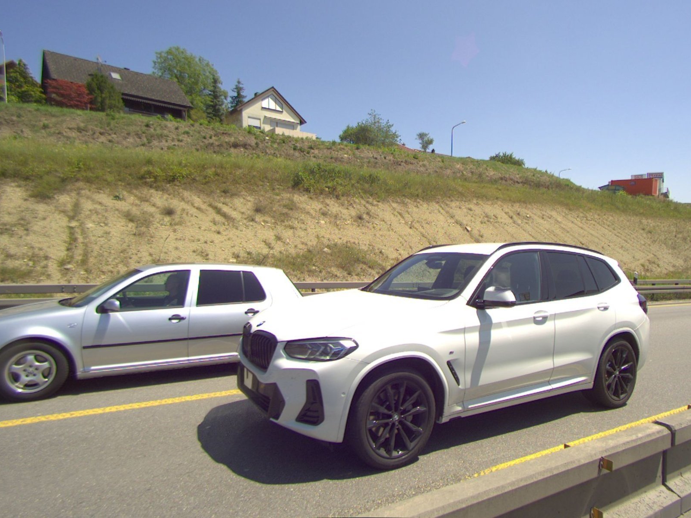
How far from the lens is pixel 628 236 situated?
30.4 metres

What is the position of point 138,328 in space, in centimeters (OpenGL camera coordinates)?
(-232, -75, -490)

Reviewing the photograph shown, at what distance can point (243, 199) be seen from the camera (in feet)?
58.0

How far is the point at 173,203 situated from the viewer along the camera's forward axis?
15.7 metres

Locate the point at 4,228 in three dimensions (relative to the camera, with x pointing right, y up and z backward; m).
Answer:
(-9.50, 0.80, -12.35)

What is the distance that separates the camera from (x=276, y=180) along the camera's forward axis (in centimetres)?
1997

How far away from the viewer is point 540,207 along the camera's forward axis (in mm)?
29600

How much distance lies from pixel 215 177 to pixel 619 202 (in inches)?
1422

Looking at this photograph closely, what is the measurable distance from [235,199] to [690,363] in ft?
50.6

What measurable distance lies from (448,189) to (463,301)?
77.9ft

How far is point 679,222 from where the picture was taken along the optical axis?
3934 centimetres

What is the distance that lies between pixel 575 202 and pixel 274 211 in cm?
2668

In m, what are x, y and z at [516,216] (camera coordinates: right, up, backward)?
(10.81, 2.59, -26.42)

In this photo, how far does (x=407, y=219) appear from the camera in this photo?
21312mm

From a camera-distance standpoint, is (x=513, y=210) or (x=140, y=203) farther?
(x=513, y=210)

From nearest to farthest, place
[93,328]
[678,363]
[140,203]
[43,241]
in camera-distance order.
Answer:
[93,328], [678,363], [43,241], [140,203]

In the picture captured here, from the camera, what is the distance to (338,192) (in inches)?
833

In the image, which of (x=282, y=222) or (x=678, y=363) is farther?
(x=282, y=222)

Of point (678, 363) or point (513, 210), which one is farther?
point (513, 210)

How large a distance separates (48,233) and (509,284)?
13.2 metres

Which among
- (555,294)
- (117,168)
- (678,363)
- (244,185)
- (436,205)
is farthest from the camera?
(436,205)

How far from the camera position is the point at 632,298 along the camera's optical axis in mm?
4569

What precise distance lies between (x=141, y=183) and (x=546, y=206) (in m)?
26.2
